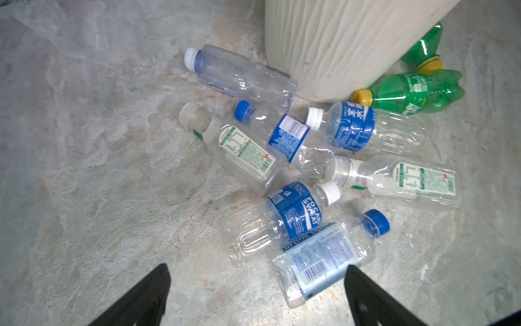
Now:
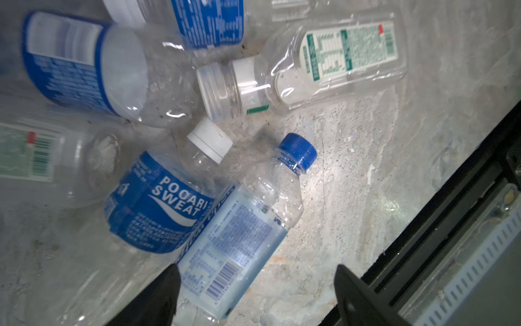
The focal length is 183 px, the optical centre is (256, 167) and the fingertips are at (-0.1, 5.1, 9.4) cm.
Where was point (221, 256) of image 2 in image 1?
[320, 255]
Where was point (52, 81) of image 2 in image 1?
[279, 138]
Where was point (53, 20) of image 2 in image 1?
[292, 119]
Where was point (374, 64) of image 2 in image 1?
[438, 192]
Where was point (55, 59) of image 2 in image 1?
[287, 132]
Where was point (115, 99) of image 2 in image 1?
[298, 154]
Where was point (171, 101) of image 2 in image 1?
[317, 165]
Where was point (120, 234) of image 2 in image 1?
[281, 212]
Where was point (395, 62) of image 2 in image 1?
[453, 196]
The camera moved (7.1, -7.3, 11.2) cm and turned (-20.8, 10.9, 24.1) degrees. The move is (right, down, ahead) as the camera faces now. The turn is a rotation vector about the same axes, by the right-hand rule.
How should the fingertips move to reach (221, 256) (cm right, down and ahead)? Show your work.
Match in image 1: (320, 255)
Lens distortion: small
With the camera's turn undone = (320, 255) rotated by (20.8, -10.9, -24.1) degrees = (294, 160)
Shift in y = 160 − 256 = -96 px
Pixels from centre = 160 − 167 = -7 px
Depth = (focal length × move down − pixels from centre × move ahead) ÷ shift = (183 × (-7.3) − (-7) × 11.2) ÷ (-96) = (-1335.9 − (-78.4)) ÷ (-96) = -1257.5 ÷ (-96) = 13.1 cm
Right of the camera ≈ -2.5 cm
Down from the camera ≈ 6.0 cm
Offset = (right, down, depth) − fingertips = (-2.5, 6.0, 13.1) − (-0.1, 5.1, 9.4) = (-2.4, 0.9, 3.7) cm
Between the fingers? no
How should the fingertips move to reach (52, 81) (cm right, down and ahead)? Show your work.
Match in image 1: (279, 138)
Lens distortion: small
With the camera's turn undone = (279, 138) rotated by (20.8, -10.9, -24.1) degrees = (214, 64)
Shift in x = 214 − 52 = 162 px
Pixels from centre = 214 − 256 = -42 px
Depth = (focal length × move right − pixels from centre × move ahead) ÷ shift = (183 × 7.1 − (-42) × 11.2) ÷ 162 = (1299.3 − (-470.4)) ÷ 162 = 1769.7 ÷ 162 = 10.9 cm
Right of the camera ≈ -12.2 cm
Down from the camera ≈ -4.8 cm
Offset = (right, down, depth) − fingertips = (-12.2, -4.8, 10.9) − (-0.1, 5.1, 9.4) = (-12.1, -9.9, 1.5) cm
Between the fingers? no
